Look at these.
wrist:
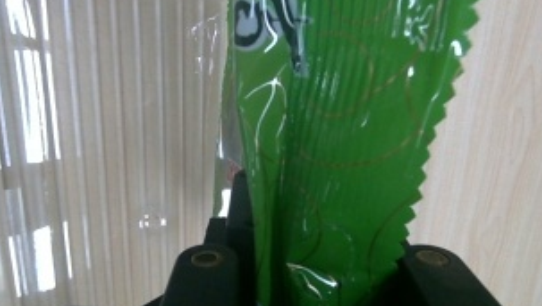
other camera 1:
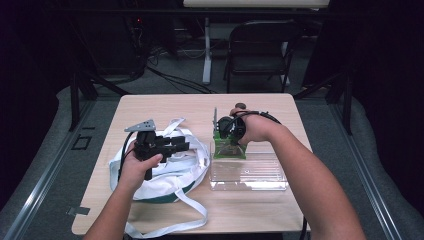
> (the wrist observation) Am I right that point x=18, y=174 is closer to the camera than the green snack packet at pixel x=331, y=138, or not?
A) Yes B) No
B
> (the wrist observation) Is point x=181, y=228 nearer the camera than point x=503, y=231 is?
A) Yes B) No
A
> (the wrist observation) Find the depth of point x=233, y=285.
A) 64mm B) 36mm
A
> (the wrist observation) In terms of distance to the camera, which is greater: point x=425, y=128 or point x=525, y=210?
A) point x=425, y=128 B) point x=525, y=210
B
